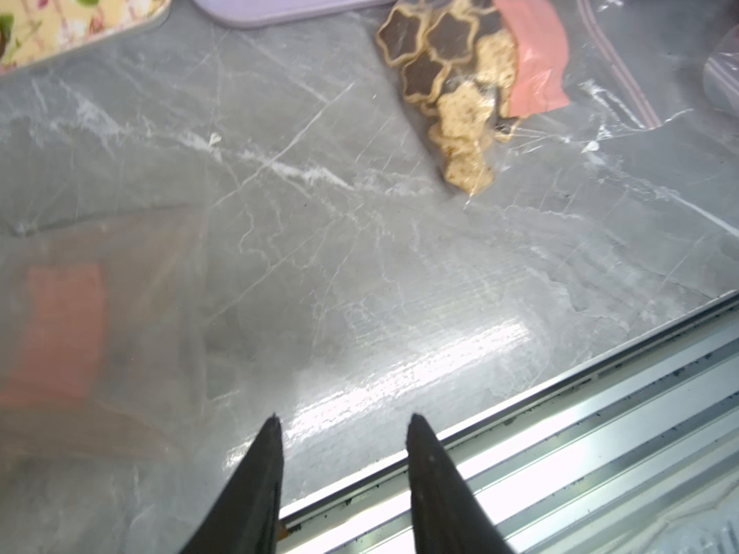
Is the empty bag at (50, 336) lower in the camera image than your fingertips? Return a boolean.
False
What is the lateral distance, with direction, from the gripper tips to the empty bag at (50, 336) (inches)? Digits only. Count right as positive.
-6.0
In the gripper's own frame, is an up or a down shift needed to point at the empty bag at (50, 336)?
down
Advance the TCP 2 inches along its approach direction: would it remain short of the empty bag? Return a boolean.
True
